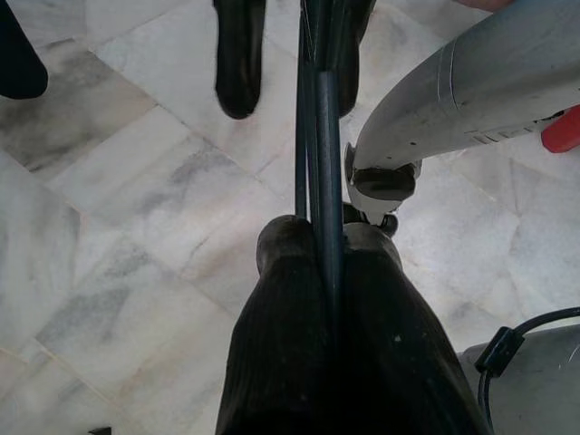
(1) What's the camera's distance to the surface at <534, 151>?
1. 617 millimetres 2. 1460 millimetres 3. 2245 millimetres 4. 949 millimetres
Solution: 4
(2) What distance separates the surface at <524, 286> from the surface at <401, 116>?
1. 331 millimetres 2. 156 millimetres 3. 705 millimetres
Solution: 3
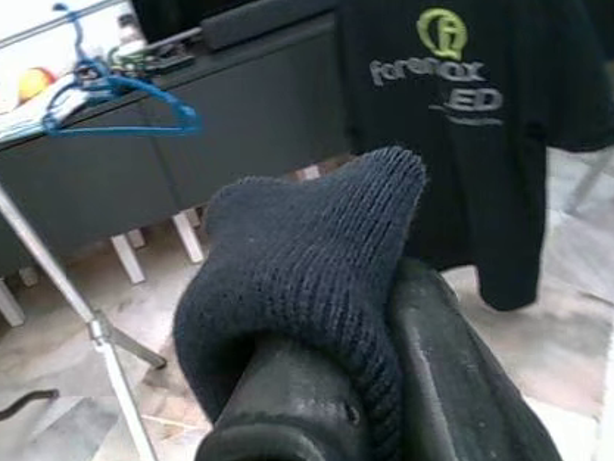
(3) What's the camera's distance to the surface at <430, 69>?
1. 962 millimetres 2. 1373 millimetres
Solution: 1
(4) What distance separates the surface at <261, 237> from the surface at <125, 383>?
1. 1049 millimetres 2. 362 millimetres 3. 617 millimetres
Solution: 1
